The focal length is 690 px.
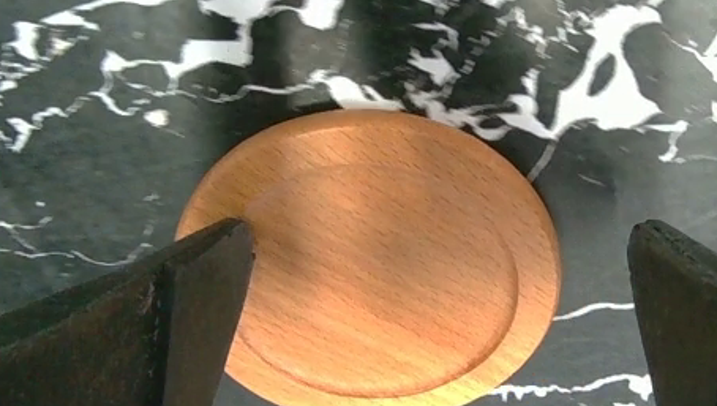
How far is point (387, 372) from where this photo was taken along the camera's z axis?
17.0cm

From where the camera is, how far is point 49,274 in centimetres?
17.9

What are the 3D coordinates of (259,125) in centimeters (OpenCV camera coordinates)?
(-2.1, -1.7, 15.1)

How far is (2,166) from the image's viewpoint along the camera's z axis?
16.4 centimetres

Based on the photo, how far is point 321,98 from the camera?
0.480 feet

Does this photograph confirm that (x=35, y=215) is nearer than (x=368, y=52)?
No

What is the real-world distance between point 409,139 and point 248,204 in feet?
0.125

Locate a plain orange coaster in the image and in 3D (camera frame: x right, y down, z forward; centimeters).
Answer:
(376, 264), at (0.5, 1.4, 15.7)

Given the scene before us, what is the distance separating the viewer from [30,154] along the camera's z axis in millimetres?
161

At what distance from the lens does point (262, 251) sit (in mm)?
159

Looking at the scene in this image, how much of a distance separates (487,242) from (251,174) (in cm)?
5.3

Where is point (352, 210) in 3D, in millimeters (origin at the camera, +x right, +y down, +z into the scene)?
(-1, 2, 151)

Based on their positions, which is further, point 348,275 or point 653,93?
point 348,275

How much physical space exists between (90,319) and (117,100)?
6.8 centimetres

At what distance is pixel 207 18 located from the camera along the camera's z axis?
14.0cm

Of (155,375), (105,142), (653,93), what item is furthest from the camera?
(105,142)

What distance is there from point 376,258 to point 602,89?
0.062m

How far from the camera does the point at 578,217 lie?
0.510 ft
